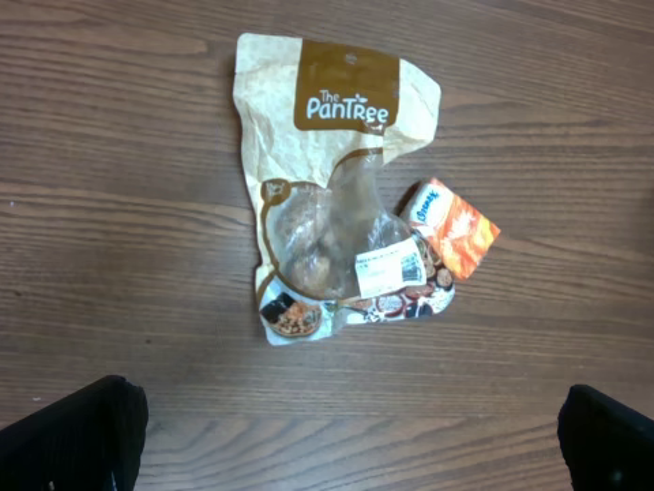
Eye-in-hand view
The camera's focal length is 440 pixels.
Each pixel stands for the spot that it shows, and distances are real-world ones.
The distance separating pixel (335, 100) and pixel (480, 307) is roughly 21.7 cm.
The distance separating pixel (447, 175) and pixel (493, 186) is roughly 4.6 cm.
The distance separating pixel (326, 337) and pixel (139, 247) is roughly 15.4 cm.
Looking through the camera, pixel (121, 243) is about 32.2 cm away.
Pixel (326, 337) has a depth from the camera of 35.2 cm.
The z-distance from the camera to pixel (447, 175) is 37.6 cm.
The estimated depth of pixel (139, 247) from the camera is 32.4 cm.
